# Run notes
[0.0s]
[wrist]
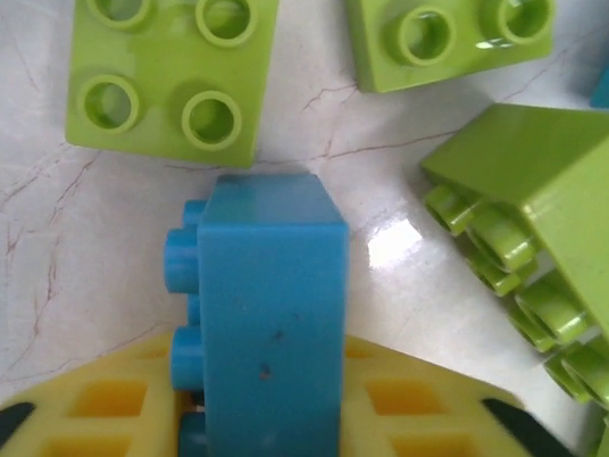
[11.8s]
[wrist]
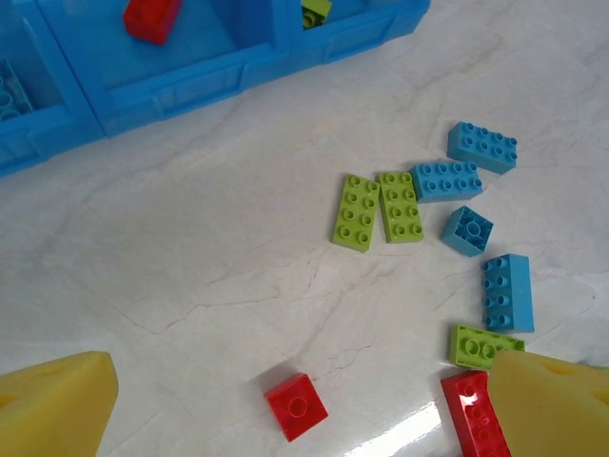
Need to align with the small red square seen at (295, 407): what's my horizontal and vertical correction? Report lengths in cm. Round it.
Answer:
0 cm left, 14 cm down
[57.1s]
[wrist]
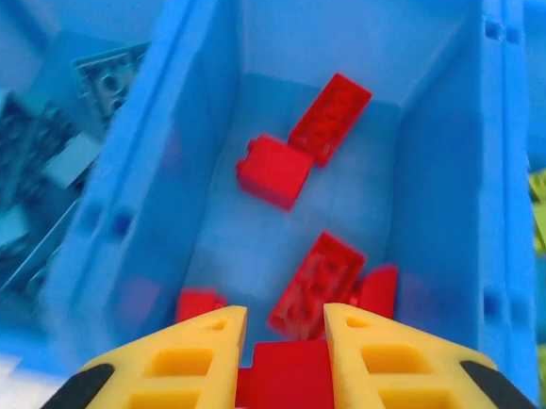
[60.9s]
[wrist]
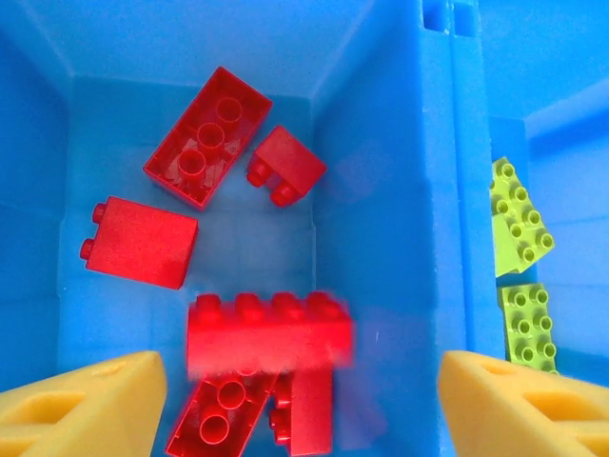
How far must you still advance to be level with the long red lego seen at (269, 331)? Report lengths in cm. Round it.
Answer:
4 cm
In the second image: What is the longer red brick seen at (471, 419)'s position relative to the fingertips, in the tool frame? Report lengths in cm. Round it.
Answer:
13 cm right, 18 cm down, 12 cm forward
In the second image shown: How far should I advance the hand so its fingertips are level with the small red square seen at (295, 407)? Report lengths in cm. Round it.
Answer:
10 cm
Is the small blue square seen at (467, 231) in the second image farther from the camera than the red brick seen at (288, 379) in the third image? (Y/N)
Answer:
Y
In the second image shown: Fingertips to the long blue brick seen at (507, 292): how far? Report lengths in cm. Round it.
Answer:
28 cm
